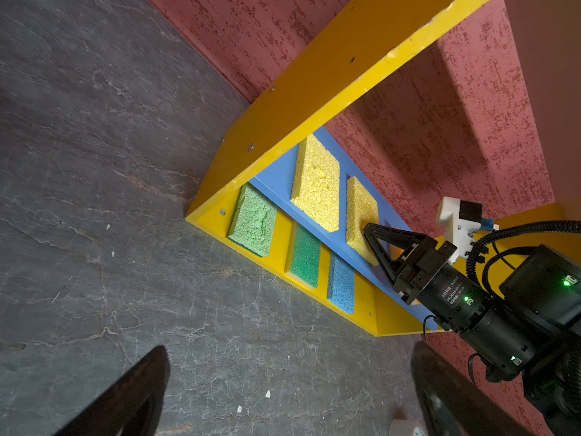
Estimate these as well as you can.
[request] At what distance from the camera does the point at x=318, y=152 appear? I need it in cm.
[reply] Close to 35.1 cm.
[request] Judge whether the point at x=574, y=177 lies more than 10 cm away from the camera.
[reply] Yes.
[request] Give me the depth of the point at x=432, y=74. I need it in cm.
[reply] It's 46.9 cm away.
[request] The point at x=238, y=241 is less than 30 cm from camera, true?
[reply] No.
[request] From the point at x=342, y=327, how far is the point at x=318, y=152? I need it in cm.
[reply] Just about 35.0 cm.
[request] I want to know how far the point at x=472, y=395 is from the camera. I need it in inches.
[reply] Roughly 2.7 in.
